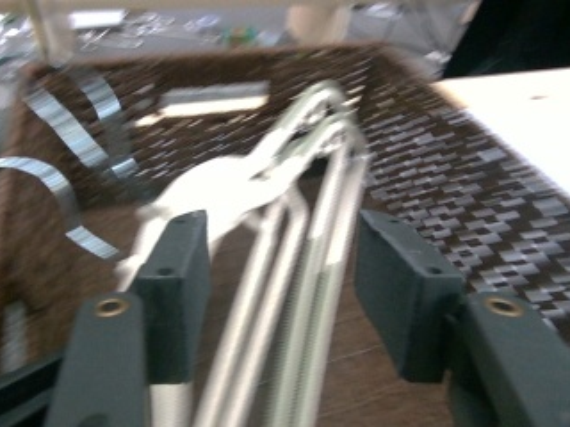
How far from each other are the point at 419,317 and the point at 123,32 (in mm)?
2090

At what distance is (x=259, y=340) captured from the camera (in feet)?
0.79

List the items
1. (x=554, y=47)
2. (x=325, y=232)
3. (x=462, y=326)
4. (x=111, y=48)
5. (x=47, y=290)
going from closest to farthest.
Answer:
(x=462, y=326) < (x=47, y=290) < (x=325, y=232) < (x=554, y=47) < (x=111, y=48)

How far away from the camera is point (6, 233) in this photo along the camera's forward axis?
0.15 meters

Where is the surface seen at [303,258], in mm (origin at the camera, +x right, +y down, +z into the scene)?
(13, 34, 289)

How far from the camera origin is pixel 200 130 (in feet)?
0.97

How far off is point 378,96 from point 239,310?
0.20 meters

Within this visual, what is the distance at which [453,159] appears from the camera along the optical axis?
0.814ft

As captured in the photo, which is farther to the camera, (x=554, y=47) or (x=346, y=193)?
(x=554, y=47)

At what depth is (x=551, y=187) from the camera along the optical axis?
19.5 centimetres

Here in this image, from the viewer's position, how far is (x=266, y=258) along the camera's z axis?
28.1 centimetres

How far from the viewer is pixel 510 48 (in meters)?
1.34

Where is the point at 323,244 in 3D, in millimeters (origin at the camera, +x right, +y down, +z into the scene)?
(28, 24, 297)

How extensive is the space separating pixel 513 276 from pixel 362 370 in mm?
101

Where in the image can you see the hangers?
(276, 203)

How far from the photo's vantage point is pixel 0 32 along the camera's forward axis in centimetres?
149.4

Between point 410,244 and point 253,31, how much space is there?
6.599 feet

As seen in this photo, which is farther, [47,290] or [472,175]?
[472,175]
